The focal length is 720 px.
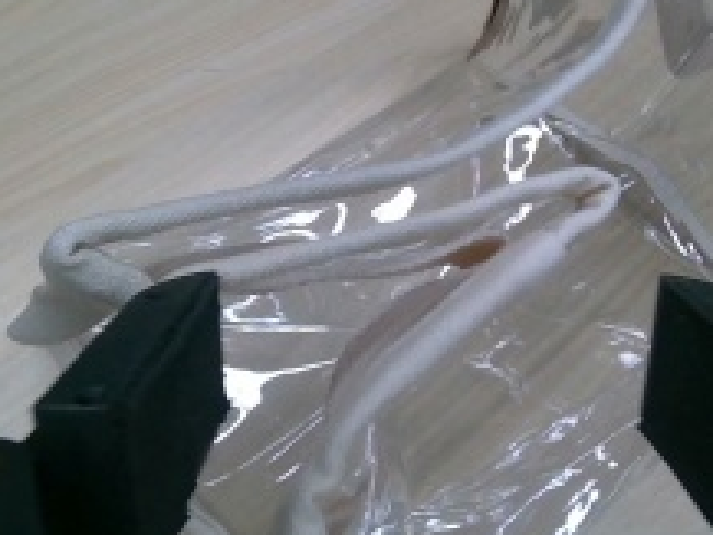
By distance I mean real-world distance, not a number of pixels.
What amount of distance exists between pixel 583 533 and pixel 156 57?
286 millimetres

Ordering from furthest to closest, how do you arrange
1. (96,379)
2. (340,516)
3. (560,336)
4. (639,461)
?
1. (560,336)
2. (639,461)
3. (340,516)
4. (96,379)

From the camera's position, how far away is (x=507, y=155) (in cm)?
34.1

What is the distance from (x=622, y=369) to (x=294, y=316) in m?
0.141

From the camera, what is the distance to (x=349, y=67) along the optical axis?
0.358 m

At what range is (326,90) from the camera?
35.0 centimetres

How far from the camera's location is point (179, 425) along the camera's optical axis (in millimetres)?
82

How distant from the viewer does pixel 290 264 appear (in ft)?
0.986

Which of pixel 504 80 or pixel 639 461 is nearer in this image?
pixel 639 461

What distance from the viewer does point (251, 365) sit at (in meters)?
0.285

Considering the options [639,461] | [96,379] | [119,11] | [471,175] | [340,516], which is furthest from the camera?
[119,11]

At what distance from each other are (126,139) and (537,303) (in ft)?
0.650

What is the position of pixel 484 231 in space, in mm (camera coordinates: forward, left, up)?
(321, -58, 16)

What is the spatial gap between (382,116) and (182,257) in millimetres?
118

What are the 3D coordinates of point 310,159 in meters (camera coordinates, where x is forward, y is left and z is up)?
(0.331, 0.021, 0.050)

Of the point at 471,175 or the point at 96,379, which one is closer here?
the point at 96,379

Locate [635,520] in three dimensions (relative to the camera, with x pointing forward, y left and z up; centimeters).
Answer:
(27.3, -11.0, -9.9)

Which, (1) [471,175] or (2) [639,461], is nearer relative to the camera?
(2) [639,461]

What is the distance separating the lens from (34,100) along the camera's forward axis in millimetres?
332

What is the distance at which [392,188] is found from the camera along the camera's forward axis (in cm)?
32.7

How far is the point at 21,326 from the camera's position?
11.22 inches

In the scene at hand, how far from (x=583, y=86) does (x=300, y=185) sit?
0.158 m

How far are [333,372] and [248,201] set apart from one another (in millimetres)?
86
